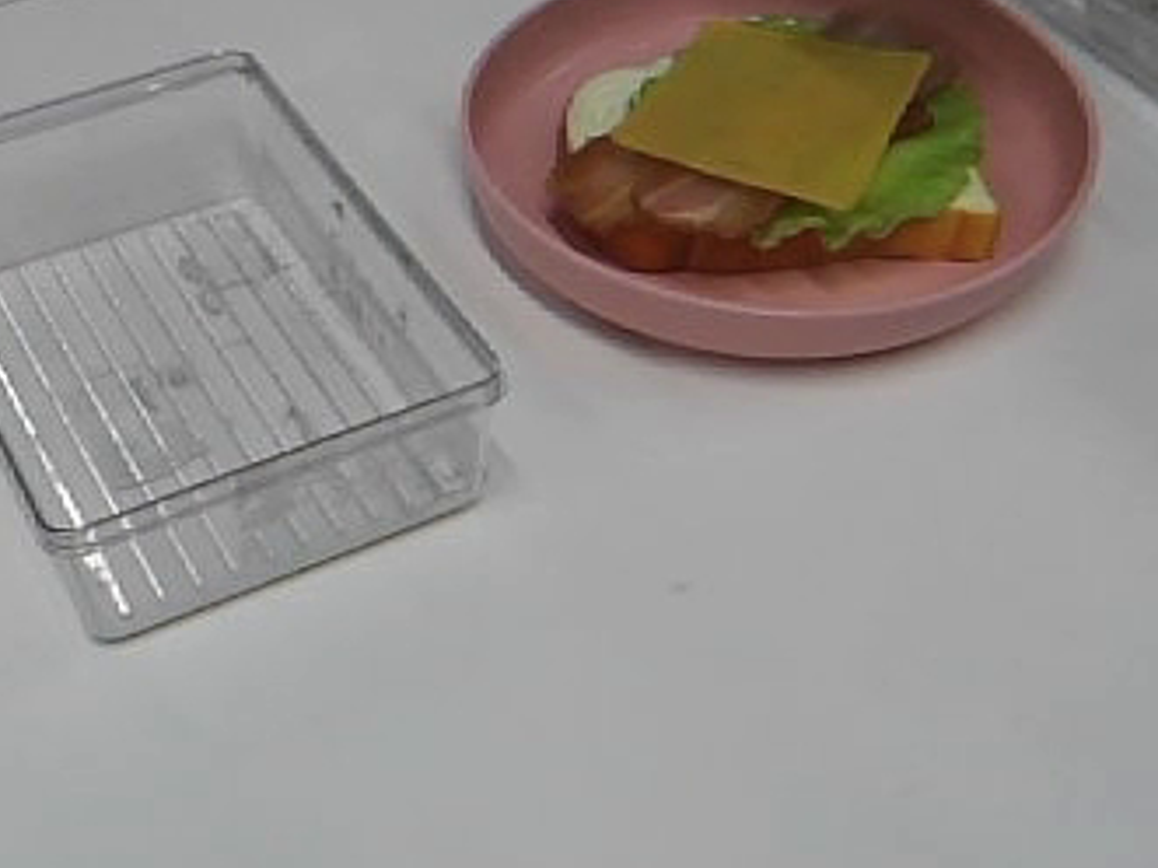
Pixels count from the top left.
Q: Suppose a camera move to centre the sandwich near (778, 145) is too small. Which side of centre will the sandwich still be on, right or left?
A: Right
Q: Turned upside down by a half turn, would the image show the sandwich in its right half?
A: No
